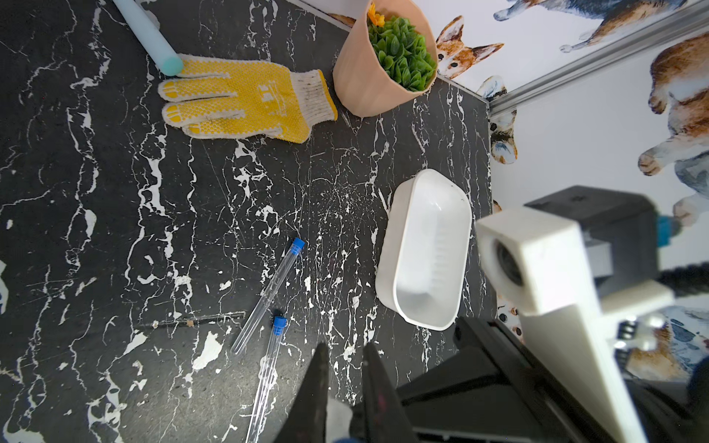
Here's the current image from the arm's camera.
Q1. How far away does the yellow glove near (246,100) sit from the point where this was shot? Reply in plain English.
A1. 12.9 inches from the camera.

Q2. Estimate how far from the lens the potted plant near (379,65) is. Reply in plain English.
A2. Depth: 12.3 inches.

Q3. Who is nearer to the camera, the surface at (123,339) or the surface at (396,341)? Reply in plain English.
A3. The surface at (123,339), by the look of it.

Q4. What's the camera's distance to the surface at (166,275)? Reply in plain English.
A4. Looks like 11.2 inches.

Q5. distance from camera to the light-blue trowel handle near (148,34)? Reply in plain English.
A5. It's roughly 10.7 inches from the lens.

